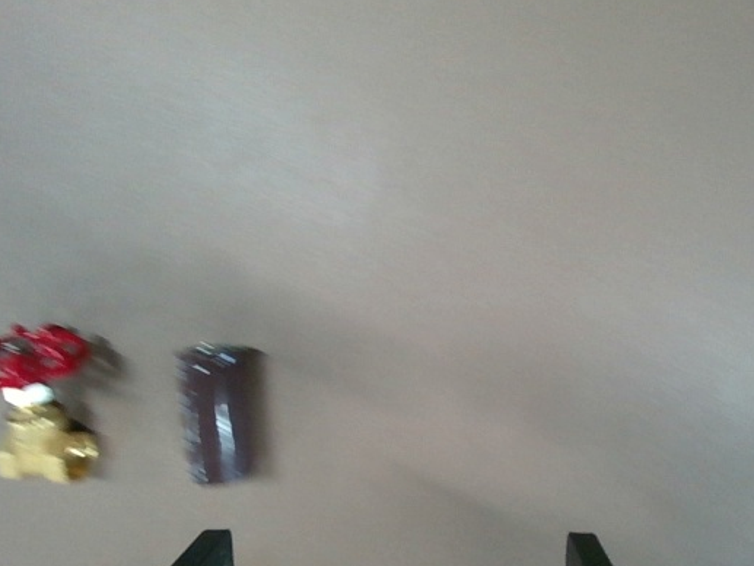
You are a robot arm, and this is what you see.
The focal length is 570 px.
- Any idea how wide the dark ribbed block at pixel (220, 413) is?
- about 3.5 cm
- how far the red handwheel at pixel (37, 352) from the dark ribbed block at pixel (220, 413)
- about 8.5 cm
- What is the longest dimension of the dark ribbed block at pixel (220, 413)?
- about 6.3 cm
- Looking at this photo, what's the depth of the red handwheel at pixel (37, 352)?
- about 24.9 cm
